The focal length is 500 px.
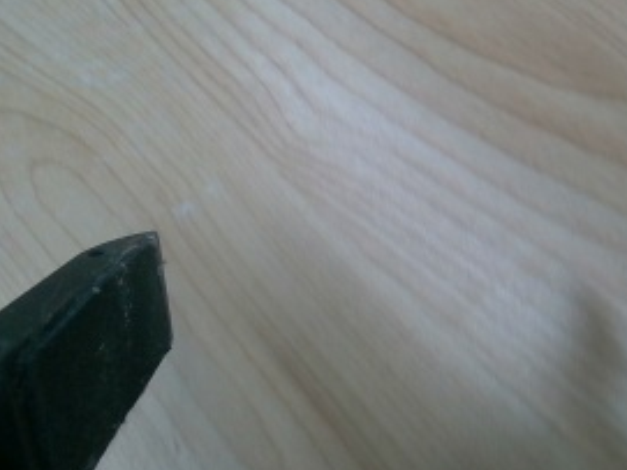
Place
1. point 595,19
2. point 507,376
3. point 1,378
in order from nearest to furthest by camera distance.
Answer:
1. point 1,378
2. point 507,376
3. point 595,19

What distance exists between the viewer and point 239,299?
125 millimetres

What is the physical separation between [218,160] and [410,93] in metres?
0.054

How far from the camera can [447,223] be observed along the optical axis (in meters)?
0.121

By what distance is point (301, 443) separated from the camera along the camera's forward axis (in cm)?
11.3

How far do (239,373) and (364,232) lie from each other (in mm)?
44

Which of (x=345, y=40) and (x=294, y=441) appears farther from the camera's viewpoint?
(x=345, y=40)

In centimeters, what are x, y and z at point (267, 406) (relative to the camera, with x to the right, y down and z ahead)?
(-1.0, 3.9, 11.7)

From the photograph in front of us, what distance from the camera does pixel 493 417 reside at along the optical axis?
4.21 inches

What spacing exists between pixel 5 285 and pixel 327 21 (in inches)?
4.34

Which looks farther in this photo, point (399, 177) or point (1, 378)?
point (399, 177)

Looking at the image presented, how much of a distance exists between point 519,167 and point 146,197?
0.097 metres

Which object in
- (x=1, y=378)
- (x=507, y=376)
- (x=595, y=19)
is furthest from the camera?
(x=595, y=19)

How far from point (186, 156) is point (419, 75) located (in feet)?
0.219

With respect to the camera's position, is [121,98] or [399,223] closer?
[399,223]

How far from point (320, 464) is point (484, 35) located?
11.7cm

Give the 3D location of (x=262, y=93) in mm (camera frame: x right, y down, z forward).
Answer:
(-14, -39, 140)

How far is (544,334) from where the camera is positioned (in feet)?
0.360

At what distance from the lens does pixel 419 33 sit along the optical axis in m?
0.137

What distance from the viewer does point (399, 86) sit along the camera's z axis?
0.134 m

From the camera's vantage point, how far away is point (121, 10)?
0.157 m

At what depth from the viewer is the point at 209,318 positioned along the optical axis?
12.5 centimetres

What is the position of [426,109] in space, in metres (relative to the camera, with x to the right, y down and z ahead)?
(0.030, -0.033, 0.130)
